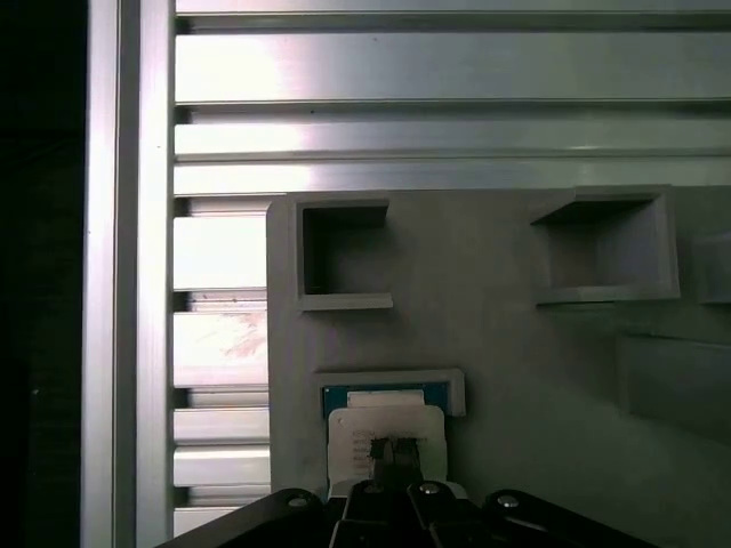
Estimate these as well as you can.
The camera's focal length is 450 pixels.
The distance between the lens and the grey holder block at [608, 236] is 17.5 cm.
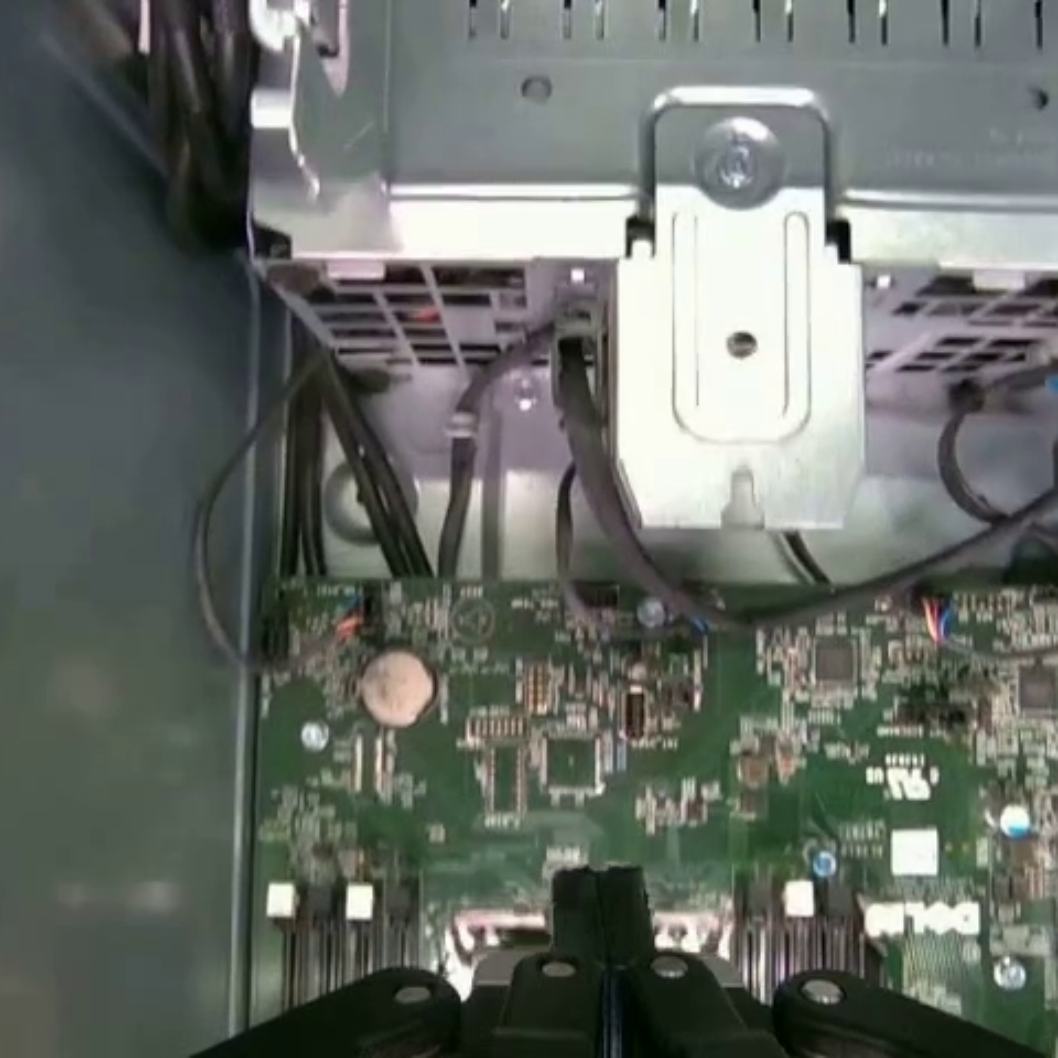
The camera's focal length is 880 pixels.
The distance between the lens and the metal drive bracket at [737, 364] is 17.0 cm.
